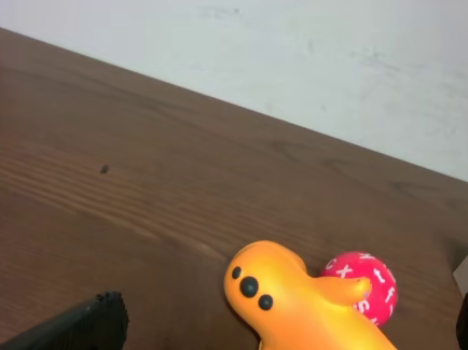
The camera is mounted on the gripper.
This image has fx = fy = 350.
Query: How much left-right adjustment before the fingers are lined up with the yellow duck toy located at column 322, row 344? Answer in metres. No need to be exact.
Result: 0.02 to the right
Query: To aim the TCP right at the yellow duck toy located at column 322, row 344, is that up or down in the image?
Result: down
Query: how far away is the yellow duck toy located at column 322, row 344 from the camera in this shot
Answer in metres. No need to be exact. Just the number.
Result: 0.22
Query: can u tell if the red ball located at column 354, row 265 is left or right of gripper
Result: right
